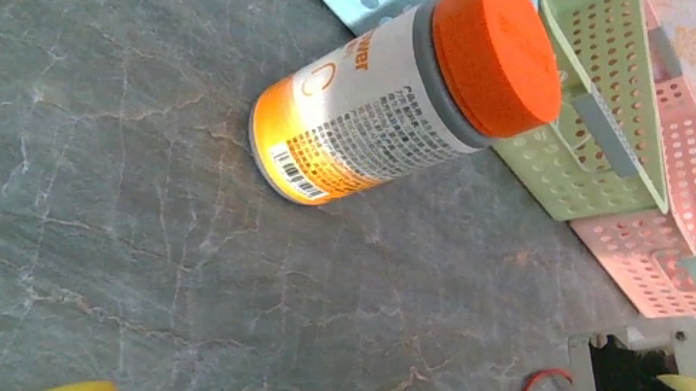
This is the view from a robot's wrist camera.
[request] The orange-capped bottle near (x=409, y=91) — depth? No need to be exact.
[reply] 17 centimetres
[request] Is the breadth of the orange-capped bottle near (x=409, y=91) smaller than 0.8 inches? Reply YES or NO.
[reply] NO
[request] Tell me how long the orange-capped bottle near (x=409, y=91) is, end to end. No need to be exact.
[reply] 11 centimetres
